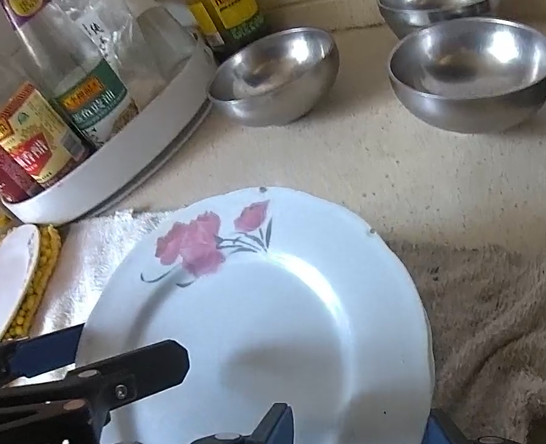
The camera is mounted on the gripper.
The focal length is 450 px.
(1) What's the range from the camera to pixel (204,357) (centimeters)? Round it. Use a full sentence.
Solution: In camera coordinates, pixel (204,357) has a depth of 20 cm.
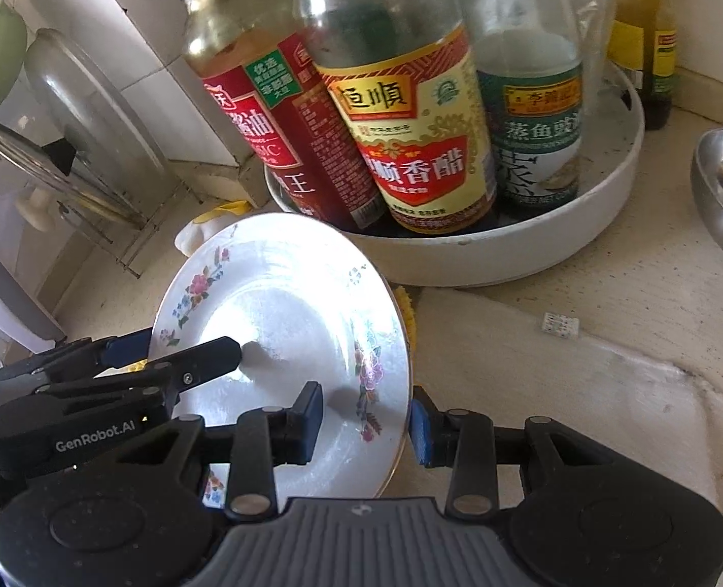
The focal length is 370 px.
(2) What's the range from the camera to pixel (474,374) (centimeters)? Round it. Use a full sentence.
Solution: In camera coordinates, pixel (474,374) has a depth of 19 cm.
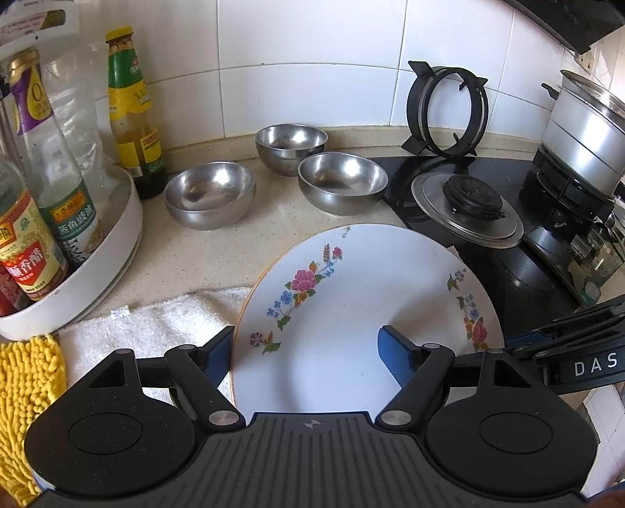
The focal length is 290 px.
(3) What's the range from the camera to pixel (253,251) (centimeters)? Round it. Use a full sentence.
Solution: In camera coordinates, pixel (253,251) has a depth of 32 cm.
